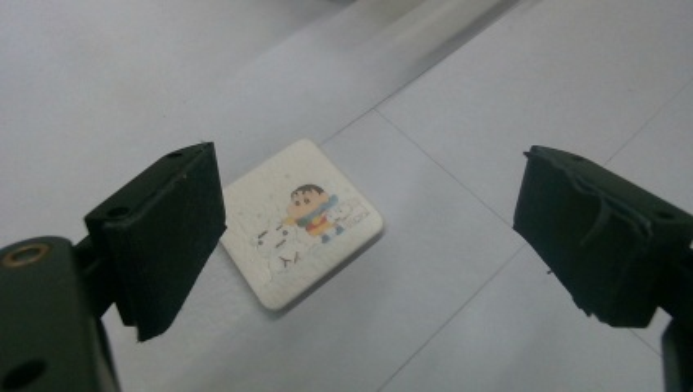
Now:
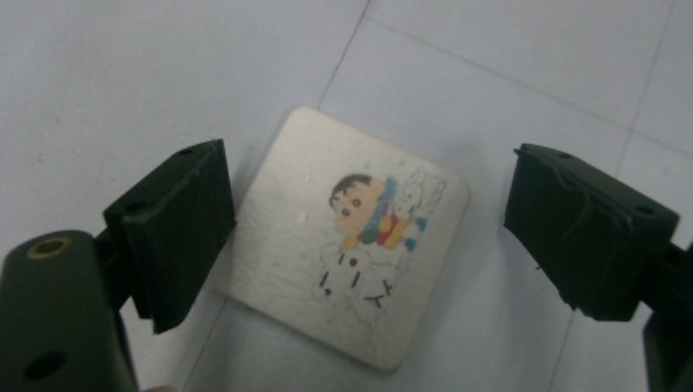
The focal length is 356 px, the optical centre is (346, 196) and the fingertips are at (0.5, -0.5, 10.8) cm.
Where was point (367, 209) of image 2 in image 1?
[311, 207]
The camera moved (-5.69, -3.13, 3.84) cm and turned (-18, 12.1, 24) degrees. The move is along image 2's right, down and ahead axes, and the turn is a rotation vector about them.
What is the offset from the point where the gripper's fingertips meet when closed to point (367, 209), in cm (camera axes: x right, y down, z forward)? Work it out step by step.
In image 1: (311, 207)
Lens distortion: small
Without the rotation = (311, 207) rotated by (18, -12.1, -24) degrees = (215, 125)
Shift in x = 215 - 367 = -152 px
Pixels from centre = 215 - 346 = -131 px
Depth = (focal length × move right - pixels from centre × move ahead) / shift = (356 × (-5.69) - (-131) × 3.84) / (-152) = (-2025.64 - (-503.04)) / (-152) = -1522.6 / (-152) = 10.0 cm
Right of the camera = (x - centre x) × depth / focal length = (367 - 346) × 10.0 / 356 = 0.6 cm
Down from the camera = (y - centre y) × depth / focal length = (209 - 196) × 10.0 / 356 = 0.4 cm
From the fingertips = (right, down, depth) - fingertips = (0.6, 0.4, 10.0) - (0.5, -0.5, 10.8) = (0.1, 0.9, -0.8) cm
Between the fingers? yes
